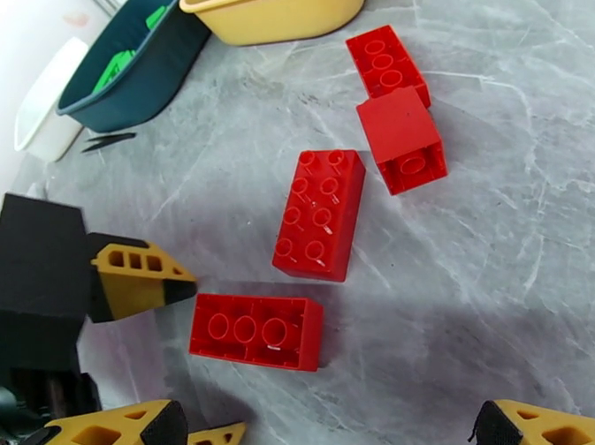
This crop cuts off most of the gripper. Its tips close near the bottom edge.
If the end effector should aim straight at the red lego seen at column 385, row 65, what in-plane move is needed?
right 3.3 centimetres, up 8.5 centimetres
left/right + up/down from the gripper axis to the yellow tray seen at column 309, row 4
left 1.4 centimetres, up 13.0 centimetres
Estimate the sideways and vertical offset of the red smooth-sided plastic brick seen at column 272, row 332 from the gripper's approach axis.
left 2.7 centimetres, down 2.7 centimetres
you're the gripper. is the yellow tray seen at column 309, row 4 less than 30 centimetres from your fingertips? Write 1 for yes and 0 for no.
1
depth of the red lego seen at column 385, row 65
around 20.1 centimetres
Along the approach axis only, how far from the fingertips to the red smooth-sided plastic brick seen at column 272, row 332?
around 6.9 centimetres
